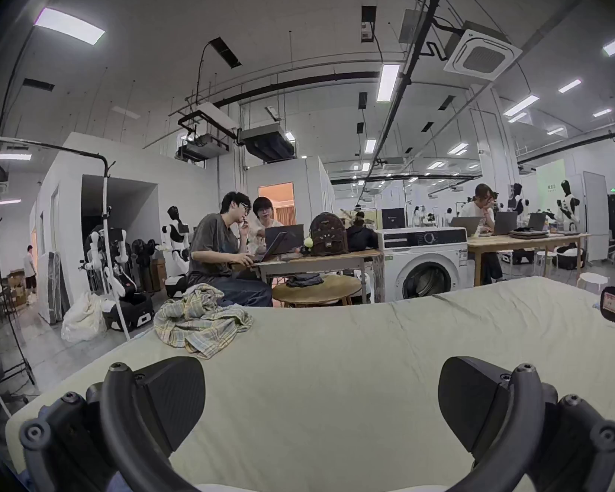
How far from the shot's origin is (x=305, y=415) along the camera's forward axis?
298 mm

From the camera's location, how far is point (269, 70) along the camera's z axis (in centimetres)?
348.0

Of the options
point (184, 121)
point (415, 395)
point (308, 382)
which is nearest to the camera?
point (415, 395)

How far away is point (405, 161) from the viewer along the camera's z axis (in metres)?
7.418

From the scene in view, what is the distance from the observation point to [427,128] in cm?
687.9

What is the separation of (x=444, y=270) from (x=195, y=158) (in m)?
6.336

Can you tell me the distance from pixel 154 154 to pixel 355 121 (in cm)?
645.1

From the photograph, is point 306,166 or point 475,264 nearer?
point 475,264

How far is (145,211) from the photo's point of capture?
153.99 inches

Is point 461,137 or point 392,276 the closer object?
point 392,276

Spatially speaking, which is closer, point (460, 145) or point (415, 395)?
point (415, 395)

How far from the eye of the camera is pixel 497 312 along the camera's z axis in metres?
0.502

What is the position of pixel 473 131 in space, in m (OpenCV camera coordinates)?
(5.157, -3.726, 4.658)

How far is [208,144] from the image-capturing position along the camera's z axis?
4637 millimetres

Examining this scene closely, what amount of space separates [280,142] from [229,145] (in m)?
1.683

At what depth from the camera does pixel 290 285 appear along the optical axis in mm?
1819

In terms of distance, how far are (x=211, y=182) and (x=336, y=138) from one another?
481.8 cm

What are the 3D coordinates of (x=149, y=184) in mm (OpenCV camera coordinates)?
(-3460, -1369, 3712)

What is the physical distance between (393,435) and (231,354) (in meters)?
0.463

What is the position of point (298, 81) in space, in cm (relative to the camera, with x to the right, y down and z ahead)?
(-20.9, -294.8, 307.2)

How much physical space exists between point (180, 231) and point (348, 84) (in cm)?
584.9

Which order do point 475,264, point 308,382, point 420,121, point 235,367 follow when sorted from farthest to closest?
point 420,121, point 475,264, point 235,367, point 308,382

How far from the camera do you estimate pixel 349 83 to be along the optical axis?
4.943 meters
